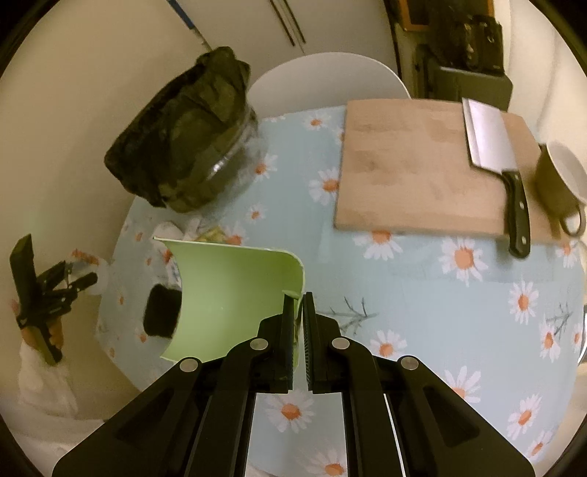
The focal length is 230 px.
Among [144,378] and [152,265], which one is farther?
[152,265]

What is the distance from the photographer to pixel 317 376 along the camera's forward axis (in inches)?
2.55

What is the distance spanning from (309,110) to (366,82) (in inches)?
5.11

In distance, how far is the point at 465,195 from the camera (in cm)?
20.5

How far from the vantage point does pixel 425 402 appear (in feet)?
0.144

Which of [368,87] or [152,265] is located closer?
[368,87]

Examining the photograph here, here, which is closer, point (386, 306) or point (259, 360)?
point (259, 360)

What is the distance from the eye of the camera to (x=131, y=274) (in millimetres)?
407

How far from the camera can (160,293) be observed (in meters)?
0.284

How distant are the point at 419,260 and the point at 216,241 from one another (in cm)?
25.6

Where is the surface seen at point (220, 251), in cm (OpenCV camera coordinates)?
(-4.0, 0.4, 12.3)

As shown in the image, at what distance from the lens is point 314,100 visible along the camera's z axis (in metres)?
0.396

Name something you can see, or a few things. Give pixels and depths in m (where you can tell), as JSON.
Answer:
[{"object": "wooden cutting board", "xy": [422, 161], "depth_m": 0.241}, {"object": "bin", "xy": [183, 147], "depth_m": 0.220}, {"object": "mug", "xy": [561, 175]}, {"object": "cleaver", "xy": [491, 147]}]

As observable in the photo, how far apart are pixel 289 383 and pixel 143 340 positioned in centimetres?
40.1

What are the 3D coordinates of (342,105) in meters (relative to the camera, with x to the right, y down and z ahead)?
(0.098, -0.272, 0.375)

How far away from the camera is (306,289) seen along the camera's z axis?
0.256 meters

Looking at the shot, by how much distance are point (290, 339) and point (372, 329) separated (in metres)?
0.164

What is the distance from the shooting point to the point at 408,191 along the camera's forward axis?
0.775 ft
